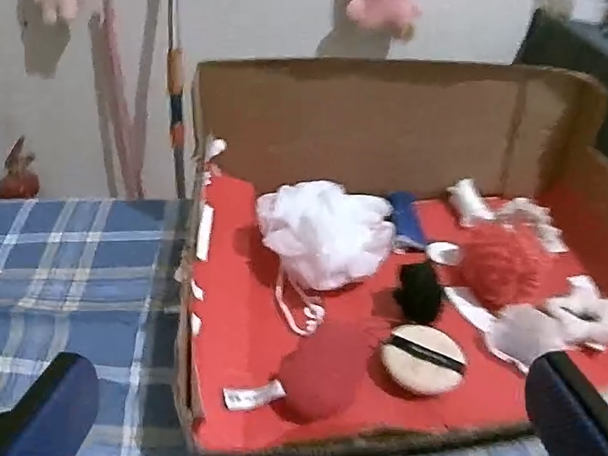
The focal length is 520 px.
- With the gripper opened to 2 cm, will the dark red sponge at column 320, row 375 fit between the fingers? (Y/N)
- N
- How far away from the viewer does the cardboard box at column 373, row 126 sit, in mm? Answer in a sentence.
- Looking through the camera, the cardboard box at column 373, row 126 is about 439 mm away.
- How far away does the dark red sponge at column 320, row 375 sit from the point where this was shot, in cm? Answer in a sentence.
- The camera sees the dark red sponge at column 320, row 375 at a depth of 28.9 cm.
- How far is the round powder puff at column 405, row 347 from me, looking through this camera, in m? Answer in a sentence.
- From the viewpoint of this photo, the round powder puff at column 405, row 347 is 0.315 m away.
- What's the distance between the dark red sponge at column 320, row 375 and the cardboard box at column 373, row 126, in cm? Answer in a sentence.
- The dark red sponge at column 320, row 375 and the cardboard box at column 373, row 126 sit about 22.8 cm from each other.
